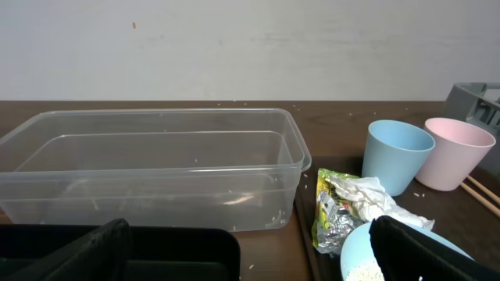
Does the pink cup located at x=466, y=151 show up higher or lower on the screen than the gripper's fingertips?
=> Higher.
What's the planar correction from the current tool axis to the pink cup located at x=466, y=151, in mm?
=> Right: 256 millimetres / down: 71 millimetres.
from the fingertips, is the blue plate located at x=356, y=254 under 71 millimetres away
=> Nope.
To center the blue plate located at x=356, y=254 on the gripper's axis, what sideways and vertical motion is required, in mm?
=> Right: 94 millimetres / down: 117 millimetres.
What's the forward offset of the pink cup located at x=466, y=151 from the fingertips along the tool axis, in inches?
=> Approx. 7.6 inches.
